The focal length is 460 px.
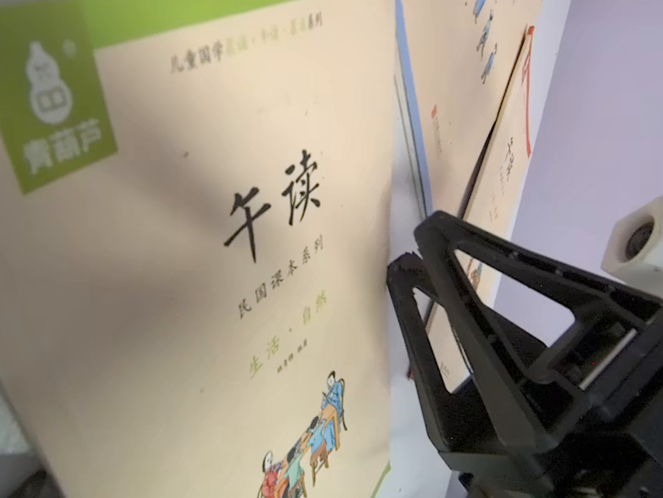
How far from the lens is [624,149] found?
0.59m

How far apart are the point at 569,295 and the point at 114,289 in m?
0.16

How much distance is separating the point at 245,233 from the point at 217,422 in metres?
0.05

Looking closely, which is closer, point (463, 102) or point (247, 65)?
point (247, 65)

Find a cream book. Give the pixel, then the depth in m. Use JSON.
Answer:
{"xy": [148, 265], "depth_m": 0.097}

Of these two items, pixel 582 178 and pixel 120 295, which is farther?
pixel 582 178

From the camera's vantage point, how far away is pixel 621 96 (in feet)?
1.97

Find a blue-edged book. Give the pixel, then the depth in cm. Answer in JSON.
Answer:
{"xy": [463, 44], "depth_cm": 25.2}

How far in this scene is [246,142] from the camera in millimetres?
116

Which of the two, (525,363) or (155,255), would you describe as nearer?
(155,255)

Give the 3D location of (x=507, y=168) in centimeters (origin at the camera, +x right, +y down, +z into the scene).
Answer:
(15.7, -7.1, 45.7)

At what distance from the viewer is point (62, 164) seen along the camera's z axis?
2.93 inches

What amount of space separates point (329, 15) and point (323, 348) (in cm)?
11.2

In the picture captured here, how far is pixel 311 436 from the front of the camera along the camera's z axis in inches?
7.53

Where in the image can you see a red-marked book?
(507,152)

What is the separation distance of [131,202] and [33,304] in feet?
0.08

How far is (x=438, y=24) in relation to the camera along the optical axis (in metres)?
0.22

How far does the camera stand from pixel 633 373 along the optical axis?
17.2 cm

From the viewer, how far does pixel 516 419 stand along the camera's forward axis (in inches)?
6.67

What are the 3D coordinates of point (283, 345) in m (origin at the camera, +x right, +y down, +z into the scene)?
(-0.017, 0.030, 0.157)
